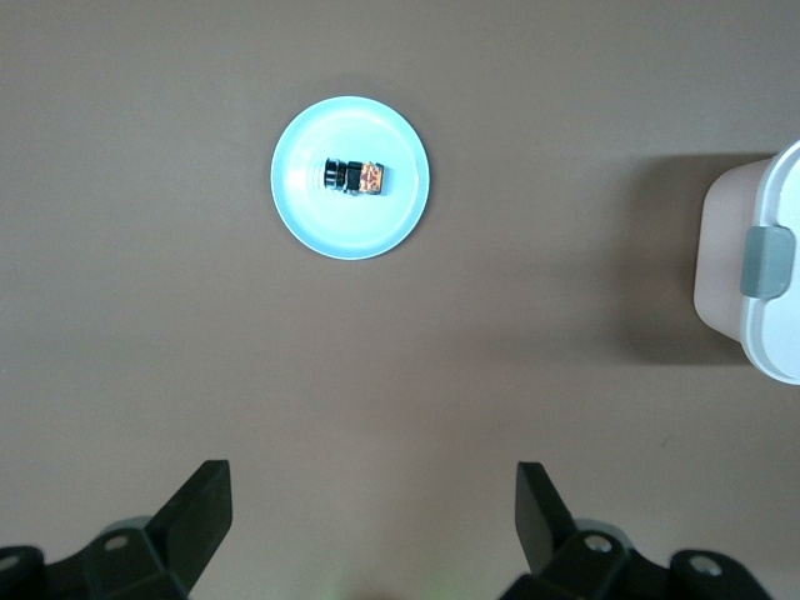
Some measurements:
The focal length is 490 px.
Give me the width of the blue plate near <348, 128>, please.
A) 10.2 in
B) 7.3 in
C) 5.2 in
B)

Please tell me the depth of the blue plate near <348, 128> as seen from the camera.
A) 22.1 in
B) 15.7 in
A)

